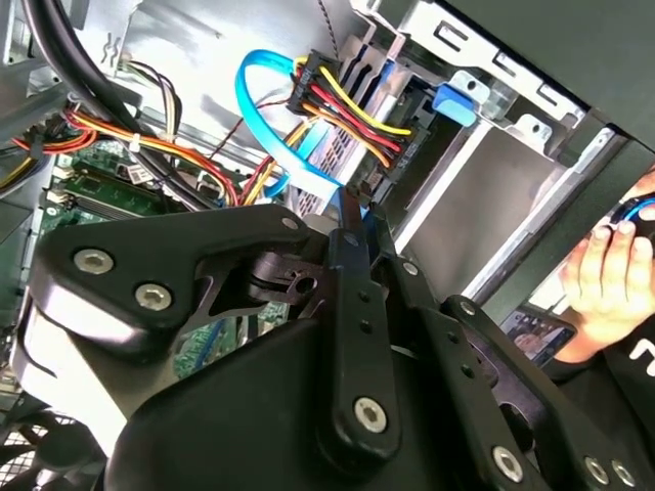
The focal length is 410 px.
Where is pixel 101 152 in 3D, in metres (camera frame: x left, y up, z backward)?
(0.161, 0.065, -0.288)

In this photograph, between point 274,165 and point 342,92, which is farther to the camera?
point 274,165

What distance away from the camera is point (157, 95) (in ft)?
0.935

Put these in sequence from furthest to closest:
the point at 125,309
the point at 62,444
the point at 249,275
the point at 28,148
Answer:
the point at 62,444
the point at 28,148
the point at 249,275
the point at 125,309

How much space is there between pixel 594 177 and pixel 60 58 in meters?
0.224

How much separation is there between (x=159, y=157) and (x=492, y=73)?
18.0cm

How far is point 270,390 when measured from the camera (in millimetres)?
69

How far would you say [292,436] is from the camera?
6.3cm

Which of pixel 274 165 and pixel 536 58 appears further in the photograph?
pixel 274 165

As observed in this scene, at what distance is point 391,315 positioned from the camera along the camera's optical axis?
0.116 m

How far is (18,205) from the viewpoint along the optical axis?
12.18 inches

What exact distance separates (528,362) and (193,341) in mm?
347

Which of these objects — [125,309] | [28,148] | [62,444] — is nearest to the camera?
[125,309]

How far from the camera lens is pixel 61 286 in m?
0.064

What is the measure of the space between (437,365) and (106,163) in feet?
0.948

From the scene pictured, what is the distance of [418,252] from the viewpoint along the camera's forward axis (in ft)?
0.950

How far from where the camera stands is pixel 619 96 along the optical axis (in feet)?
0.479

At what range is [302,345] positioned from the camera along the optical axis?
8.2cm

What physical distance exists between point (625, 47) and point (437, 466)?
15.0cm

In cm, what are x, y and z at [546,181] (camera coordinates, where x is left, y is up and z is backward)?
(-10.7, 3.0, -19.5)

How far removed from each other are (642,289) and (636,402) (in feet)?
0.678

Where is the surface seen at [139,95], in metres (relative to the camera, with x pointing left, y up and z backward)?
(0.132, 0.104, -0.283)
